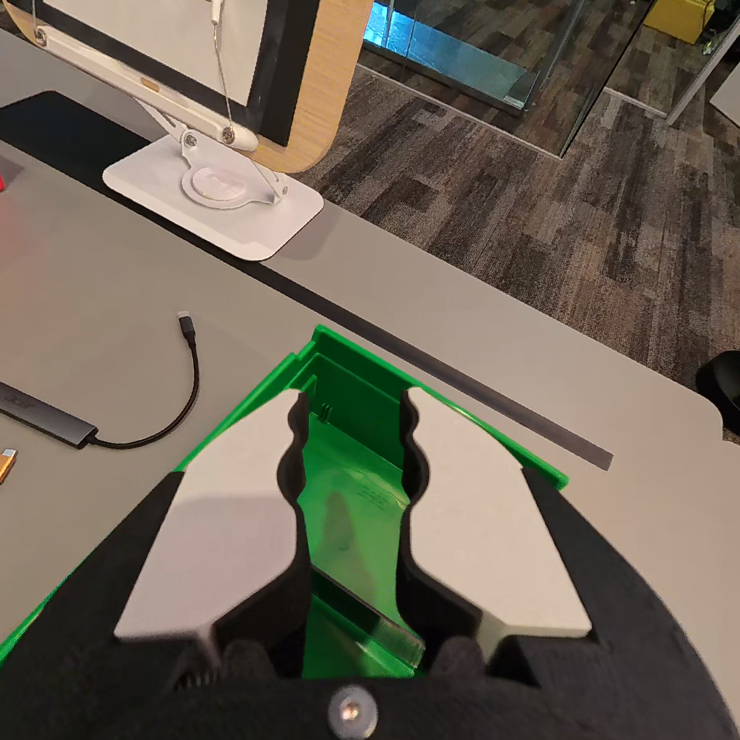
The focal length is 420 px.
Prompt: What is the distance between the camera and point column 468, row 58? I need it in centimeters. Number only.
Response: 293.7

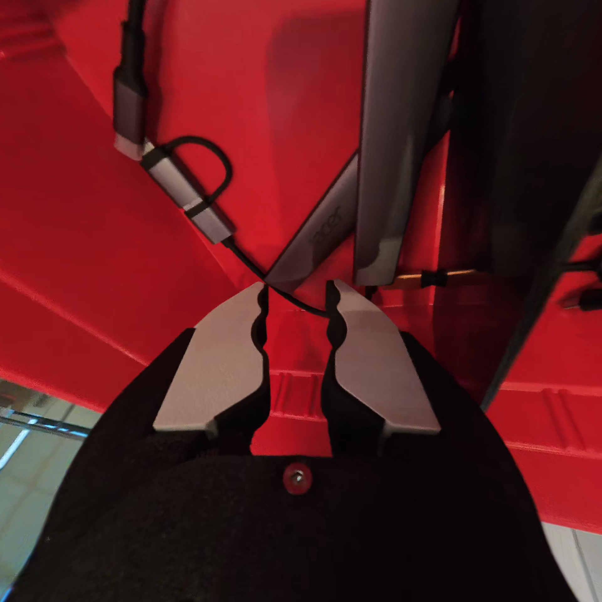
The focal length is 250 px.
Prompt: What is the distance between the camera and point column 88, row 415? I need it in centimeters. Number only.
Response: 337.1

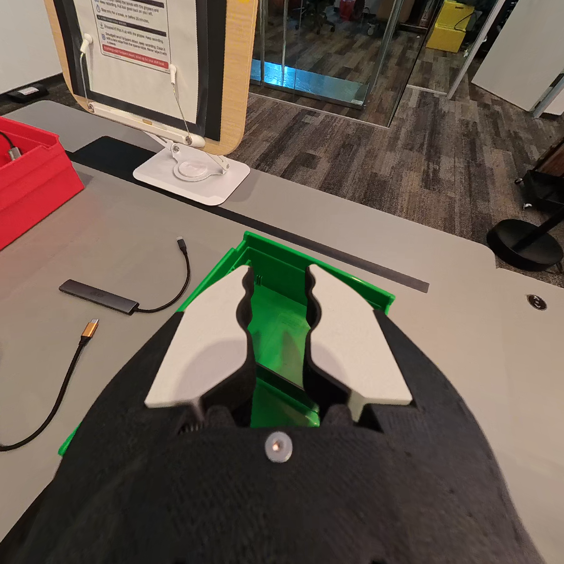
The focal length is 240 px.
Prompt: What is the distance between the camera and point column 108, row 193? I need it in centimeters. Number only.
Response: 49.0

